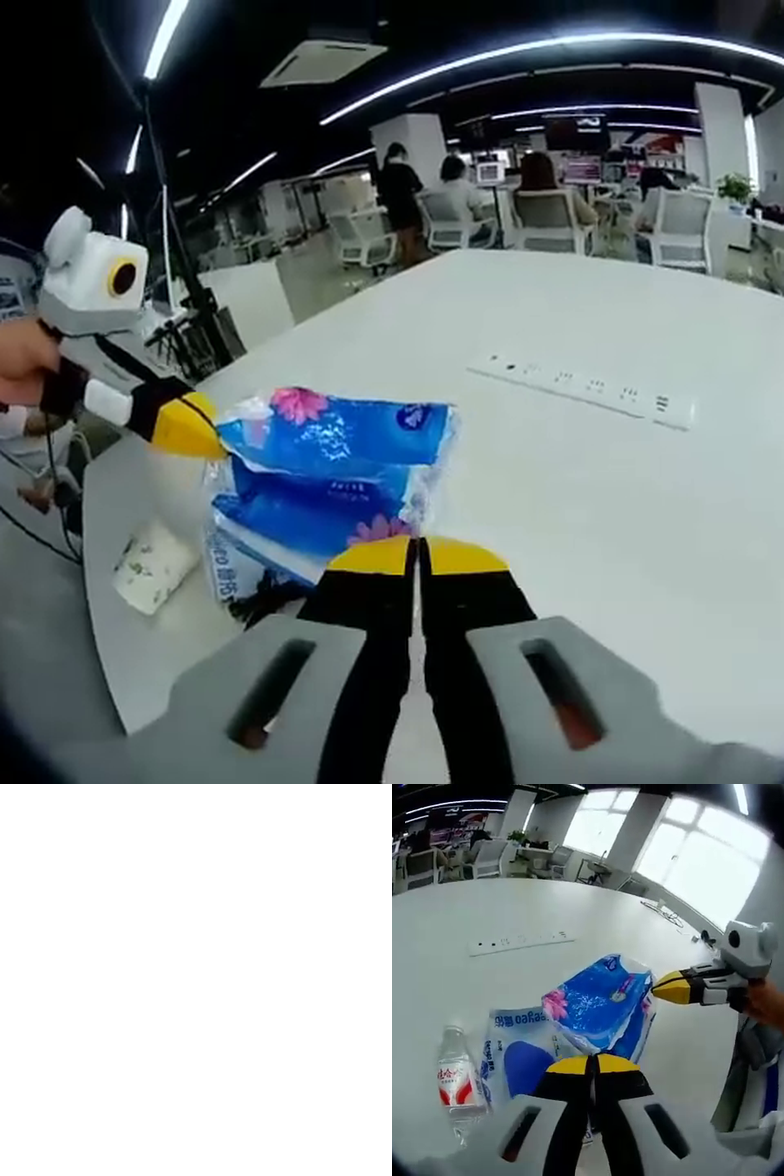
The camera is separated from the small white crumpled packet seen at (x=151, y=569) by 8.4 inches.
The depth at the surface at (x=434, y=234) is 112.8 inches.
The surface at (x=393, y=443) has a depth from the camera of 6.4 inches.
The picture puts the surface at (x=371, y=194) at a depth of 203.4 inches.
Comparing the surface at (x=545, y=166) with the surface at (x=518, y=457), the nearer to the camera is the surface at (x=518, y=457).
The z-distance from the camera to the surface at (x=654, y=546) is 7.2 inches.
